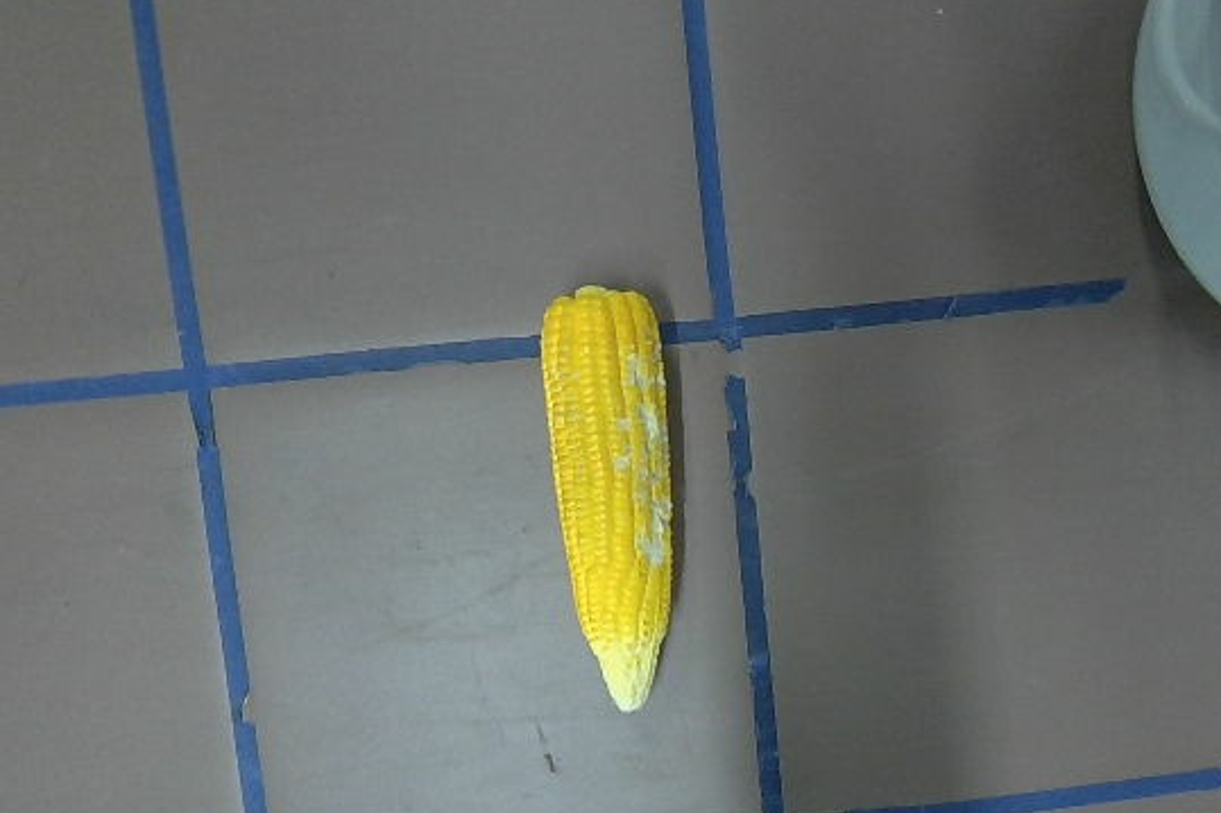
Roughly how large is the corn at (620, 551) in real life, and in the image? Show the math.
Physical size ≈ 18.7 cm
Opposite edges: (595, 288), (635, 709)
Size in pixels = √((635 − 595)² + (709 − 288)²) = 423 px
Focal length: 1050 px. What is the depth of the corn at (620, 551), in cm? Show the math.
Distance = focal length × physical size ÷ size in pixels = 1050 × 18.7 ÷ 423 = 46.4 cm
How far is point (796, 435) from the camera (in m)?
0.49
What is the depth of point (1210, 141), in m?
0.39
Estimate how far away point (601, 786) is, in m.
0.50
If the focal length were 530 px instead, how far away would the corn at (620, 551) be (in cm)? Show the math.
Distance = focal length × physical size ÷ size in pixels = 530 × 18.7 ÷ 423 = 23.4 cm
